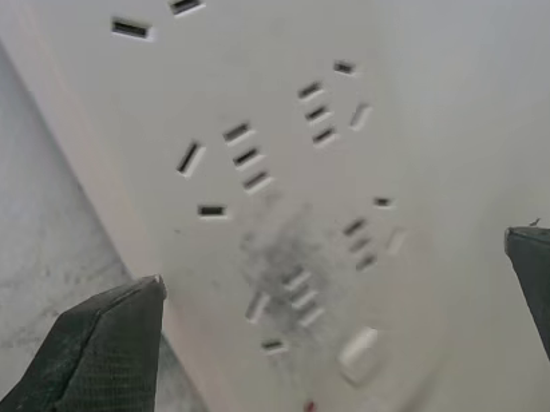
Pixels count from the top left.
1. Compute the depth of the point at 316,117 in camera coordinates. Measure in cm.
13.2cm
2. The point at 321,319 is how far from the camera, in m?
0.141m
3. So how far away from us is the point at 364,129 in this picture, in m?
0.146m
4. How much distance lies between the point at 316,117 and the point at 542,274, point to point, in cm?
6.6cm
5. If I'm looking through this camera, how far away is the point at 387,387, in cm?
16.4cm
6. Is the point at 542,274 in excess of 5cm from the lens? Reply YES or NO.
YES
